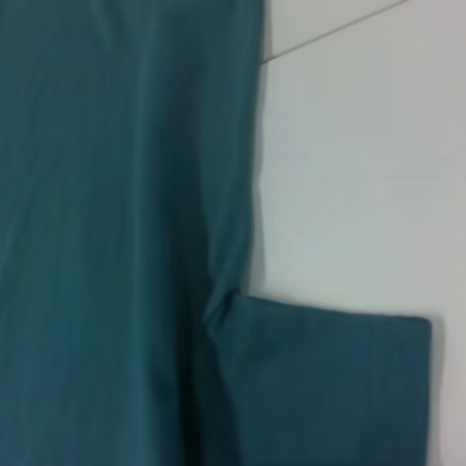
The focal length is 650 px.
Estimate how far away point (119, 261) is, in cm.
32.7
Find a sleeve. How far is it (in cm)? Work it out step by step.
Location: (313, 394)
Edges: (198, 402), (426, 408)
Size in the image = sqrt((426 - 198)^2 + (408 - 402)^2) = 228 px
Actual size: about 8.5 cm
Depth = focal length * actual size / size in the image = 650 * 8.5 / 228 = 24.2 cm
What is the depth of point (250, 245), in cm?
28.9
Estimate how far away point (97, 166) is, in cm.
37.1
